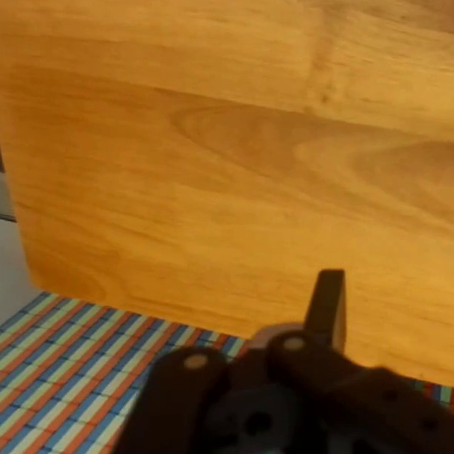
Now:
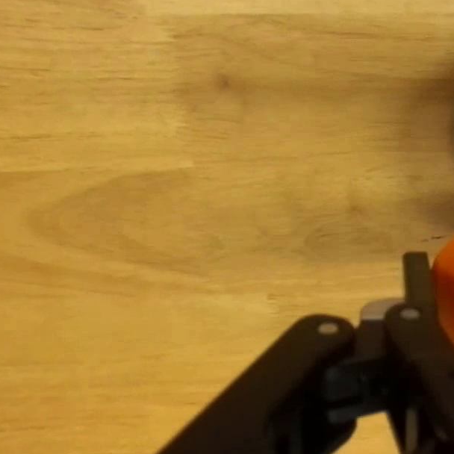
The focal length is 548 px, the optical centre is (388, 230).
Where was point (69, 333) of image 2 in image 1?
[353, 246]
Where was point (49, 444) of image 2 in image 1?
hidden
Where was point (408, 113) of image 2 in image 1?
out of view
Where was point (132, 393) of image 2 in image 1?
[383, 299]
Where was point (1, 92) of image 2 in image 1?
[366, 66]
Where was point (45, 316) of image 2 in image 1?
[340, 230]
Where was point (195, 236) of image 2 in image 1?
out of view
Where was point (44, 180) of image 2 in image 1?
[374, 134]
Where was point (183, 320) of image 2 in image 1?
[439, 256]
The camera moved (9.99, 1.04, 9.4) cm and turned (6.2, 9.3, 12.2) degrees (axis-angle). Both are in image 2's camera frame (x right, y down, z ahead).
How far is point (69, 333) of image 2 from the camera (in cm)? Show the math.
Same point in image 1: (353, 246)
Lens distortion: small
With the camera's turn undone = (353, 246) rotated by (-6.2, -9.3, -12.2) degrees = (273, 324)
Shift in x = 273 - 69 = 204 px
Pixels from centre = 273 - 388 = -115 px
Depth = (focal length × move right - pixels from centre × move ahead) / shift = (548 × 9.99 - (-115) × 9.4) / 204 = (5474.52 - (-1081)) / 204 = 6555.52 / 204 = 32.1 cm
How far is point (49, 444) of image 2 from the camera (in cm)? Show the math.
Same point in image 1: hidden, so can't triangulate
Depth ≈ 35.3 cm
